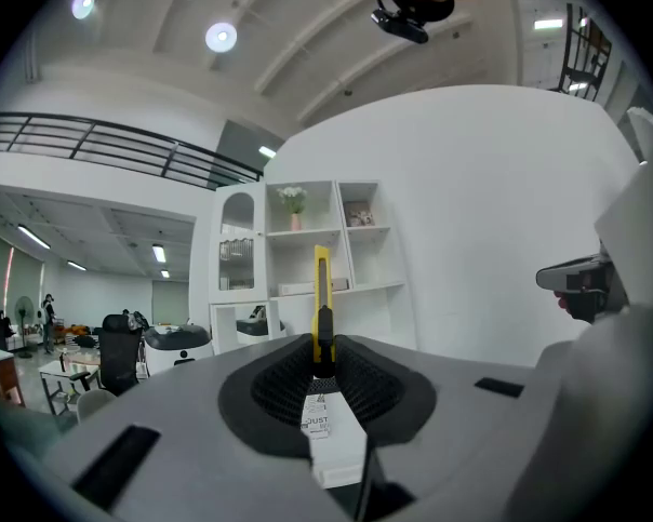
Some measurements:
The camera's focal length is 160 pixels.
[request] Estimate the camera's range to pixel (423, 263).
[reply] 95.1 cm.
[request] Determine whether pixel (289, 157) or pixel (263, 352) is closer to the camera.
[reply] Pixel (263, 352).
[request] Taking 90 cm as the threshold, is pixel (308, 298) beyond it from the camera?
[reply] Yes.
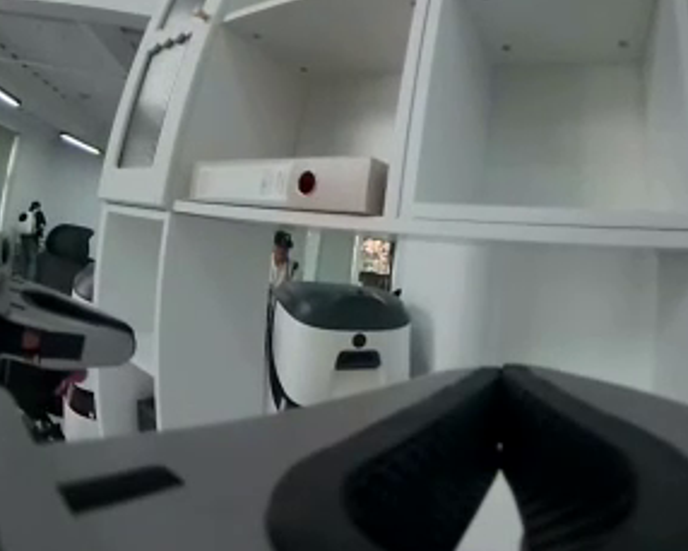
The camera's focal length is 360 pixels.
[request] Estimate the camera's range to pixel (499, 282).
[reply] 97.5 cm.
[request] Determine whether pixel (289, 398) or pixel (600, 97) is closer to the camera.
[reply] Pixel (600, 97).
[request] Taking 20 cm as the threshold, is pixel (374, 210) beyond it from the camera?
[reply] Yes.
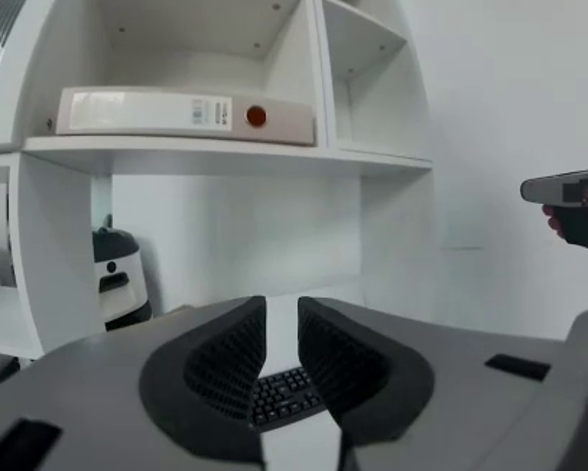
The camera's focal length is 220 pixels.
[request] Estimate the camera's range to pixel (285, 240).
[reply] 82.5 cm.
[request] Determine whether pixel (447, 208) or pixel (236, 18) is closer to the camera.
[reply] Pixel (236, 18).
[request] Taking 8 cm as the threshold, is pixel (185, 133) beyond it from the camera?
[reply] Yes.
